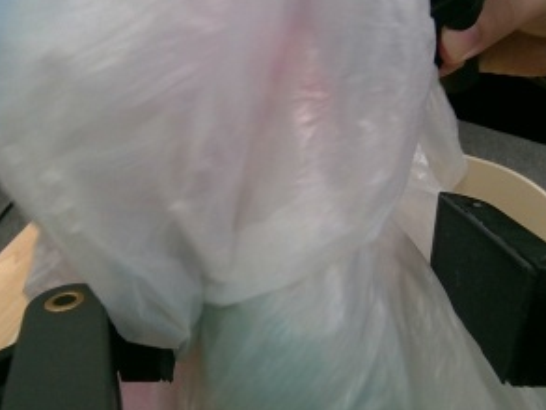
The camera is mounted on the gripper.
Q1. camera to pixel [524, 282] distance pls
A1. 6.8 cm

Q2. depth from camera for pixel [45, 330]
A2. 6.3 cm

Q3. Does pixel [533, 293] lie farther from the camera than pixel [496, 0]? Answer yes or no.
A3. No

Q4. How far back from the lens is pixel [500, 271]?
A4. 7.5 cm

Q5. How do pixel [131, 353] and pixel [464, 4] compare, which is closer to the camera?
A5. Pixel [131, 353]

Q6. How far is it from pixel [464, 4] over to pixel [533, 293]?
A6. 11.4 cm

